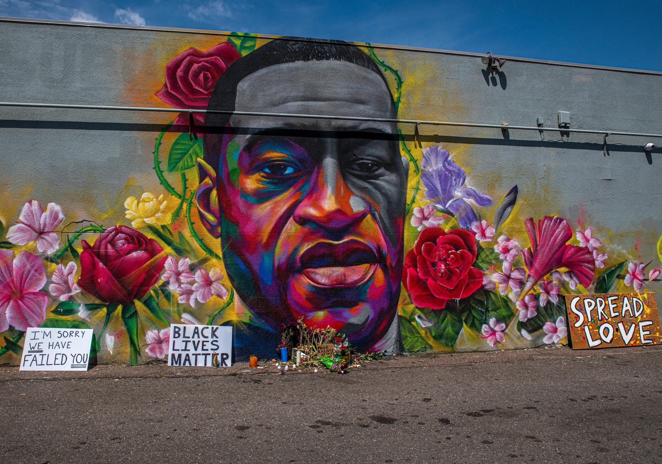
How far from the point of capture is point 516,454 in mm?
3750

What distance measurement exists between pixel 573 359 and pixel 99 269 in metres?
7.46

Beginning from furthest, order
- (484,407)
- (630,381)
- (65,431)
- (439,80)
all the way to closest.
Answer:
(439,80)
(630,381)
(484,407)
(65,431)

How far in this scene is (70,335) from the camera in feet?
20.0

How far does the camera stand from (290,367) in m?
6.28

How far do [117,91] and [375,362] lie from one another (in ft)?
18.7

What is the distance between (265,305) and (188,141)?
9.08 ft

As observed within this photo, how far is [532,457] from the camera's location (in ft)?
12.1

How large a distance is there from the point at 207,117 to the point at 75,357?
13.0ft

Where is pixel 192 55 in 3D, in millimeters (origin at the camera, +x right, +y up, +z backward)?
(-2150, 2733, -6633)

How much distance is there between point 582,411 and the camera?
4762 millimetres

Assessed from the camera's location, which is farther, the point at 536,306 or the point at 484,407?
the point at 536,306

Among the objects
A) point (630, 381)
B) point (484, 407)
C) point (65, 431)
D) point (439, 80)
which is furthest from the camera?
point (439, 80)

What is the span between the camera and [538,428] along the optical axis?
4.29 meters

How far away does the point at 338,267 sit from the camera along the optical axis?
6758 mm

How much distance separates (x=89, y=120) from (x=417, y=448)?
620 cm

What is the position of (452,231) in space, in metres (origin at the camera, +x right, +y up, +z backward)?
(2.03, 0.01, -7.17)

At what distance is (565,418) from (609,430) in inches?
15.7

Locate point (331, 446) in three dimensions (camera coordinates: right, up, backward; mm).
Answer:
(5, -1931, -3850)

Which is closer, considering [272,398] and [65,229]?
[272,398]

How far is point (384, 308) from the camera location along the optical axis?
6.88 metres

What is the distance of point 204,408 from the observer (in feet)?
15.5
